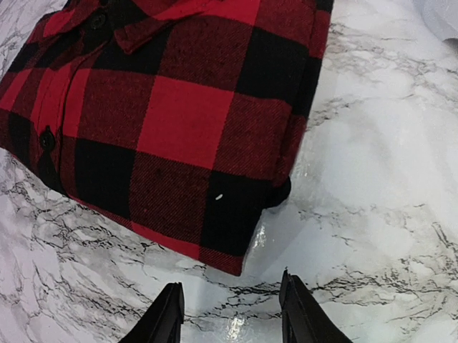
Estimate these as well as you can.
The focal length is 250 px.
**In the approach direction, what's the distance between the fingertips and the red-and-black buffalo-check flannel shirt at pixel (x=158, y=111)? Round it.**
2 in.

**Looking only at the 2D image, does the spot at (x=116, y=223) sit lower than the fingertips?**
No.

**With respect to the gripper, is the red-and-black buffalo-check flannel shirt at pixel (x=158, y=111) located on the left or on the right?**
Left.

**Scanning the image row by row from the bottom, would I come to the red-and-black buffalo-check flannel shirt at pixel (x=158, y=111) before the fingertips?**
No.

